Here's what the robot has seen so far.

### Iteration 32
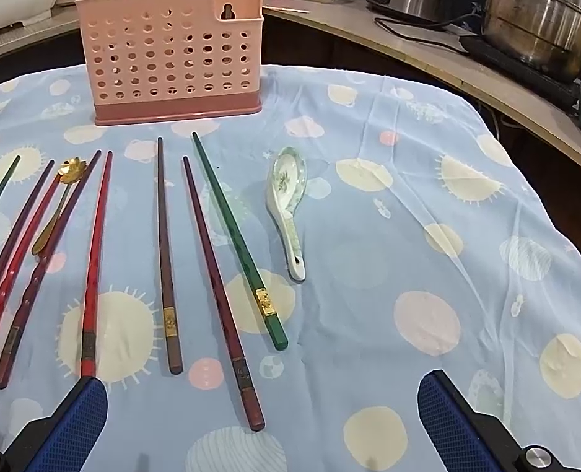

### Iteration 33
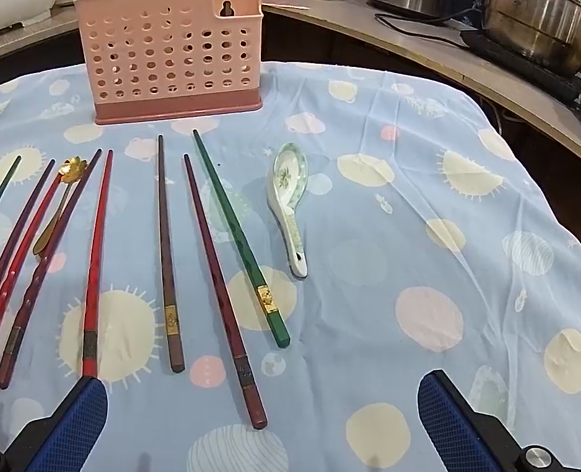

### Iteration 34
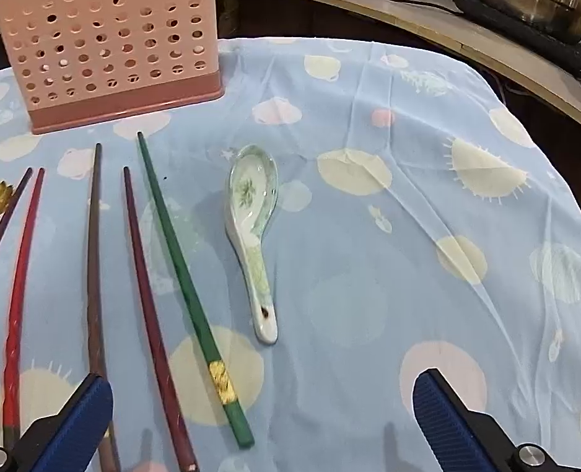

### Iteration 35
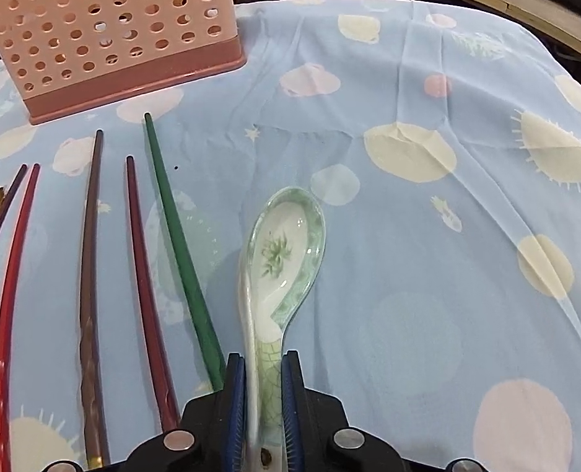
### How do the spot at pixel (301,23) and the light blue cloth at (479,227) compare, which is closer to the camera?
the light blue cloth at (479,227)

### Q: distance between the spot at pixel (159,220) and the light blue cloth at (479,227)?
approx. 15.5 centimetres

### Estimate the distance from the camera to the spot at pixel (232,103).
approx. 23.9 centimetres

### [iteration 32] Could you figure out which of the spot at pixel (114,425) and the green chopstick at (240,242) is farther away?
the green chopstick at (240,242)

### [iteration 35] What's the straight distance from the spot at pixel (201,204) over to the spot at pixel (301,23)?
approx. 20.4 centimetres

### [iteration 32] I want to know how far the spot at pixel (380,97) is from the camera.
approx. 43.4 centimetres

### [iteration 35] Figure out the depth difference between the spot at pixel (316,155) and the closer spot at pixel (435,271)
approx. 4.6 centimetres

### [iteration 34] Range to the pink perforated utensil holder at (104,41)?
approx. 25.5 centimetres

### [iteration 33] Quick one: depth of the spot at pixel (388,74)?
approx. 48.6 centimetres

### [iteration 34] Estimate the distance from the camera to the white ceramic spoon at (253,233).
approx. 21.7 centimetres

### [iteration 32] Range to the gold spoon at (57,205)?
approx. 27.8 centimetres

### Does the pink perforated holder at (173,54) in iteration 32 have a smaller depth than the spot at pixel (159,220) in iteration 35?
no

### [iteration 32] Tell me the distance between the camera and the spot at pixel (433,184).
approx. 33.7 centimetres

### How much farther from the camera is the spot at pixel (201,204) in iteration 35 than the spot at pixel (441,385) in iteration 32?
8.7 centimetres

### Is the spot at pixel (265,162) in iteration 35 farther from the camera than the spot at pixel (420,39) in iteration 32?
no

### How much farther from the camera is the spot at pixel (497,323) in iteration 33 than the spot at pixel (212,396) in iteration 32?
4.3 centimetres

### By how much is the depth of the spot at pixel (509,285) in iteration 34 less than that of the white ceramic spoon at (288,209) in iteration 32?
9.4 centimetres

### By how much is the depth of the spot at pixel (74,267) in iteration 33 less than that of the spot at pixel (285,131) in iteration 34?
5.8 centimetres

